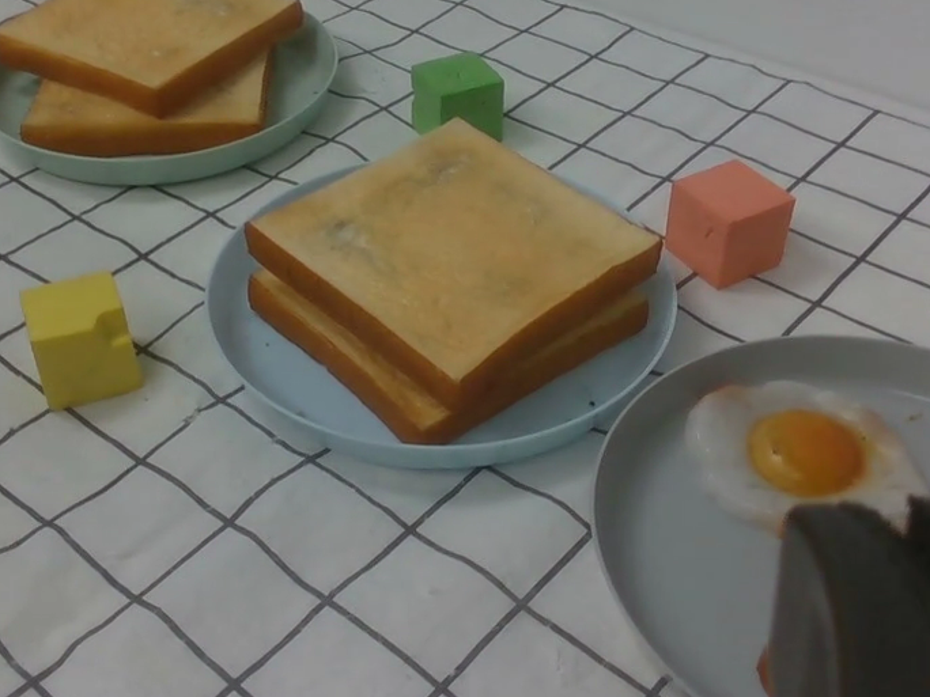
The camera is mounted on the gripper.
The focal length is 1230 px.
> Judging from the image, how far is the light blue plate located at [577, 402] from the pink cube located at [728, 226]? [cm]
About 10.2 cm, straight-line.
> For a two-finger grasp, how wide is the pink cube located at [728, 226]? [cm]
roughly 4.9 cm
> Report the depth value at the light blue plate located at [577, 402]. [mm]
465 mm.
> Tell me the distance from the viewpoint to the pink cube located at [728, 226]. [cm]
Close to 50.0 cm.
